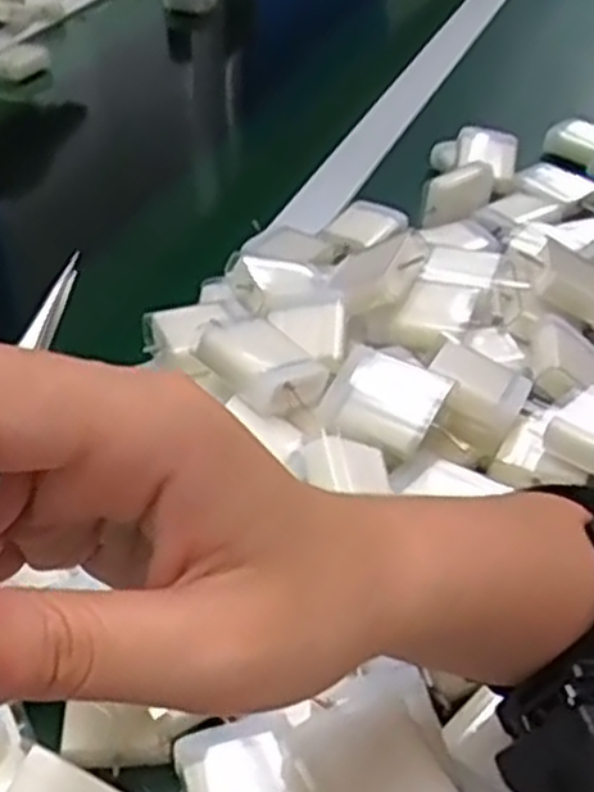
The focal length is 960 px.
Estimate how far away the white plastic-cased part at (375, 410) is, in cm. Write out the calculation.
Edge pixels: (334, 378), (430, 427)
True span ≈ 4.9 cm
Apparent span = √((430 − 334)² + (427 − 378)²) = 108 px
Distance from the camera = focal length × true span ÷ apparent span = 960 × 4.9 ÷ 108 = 43.6 cm
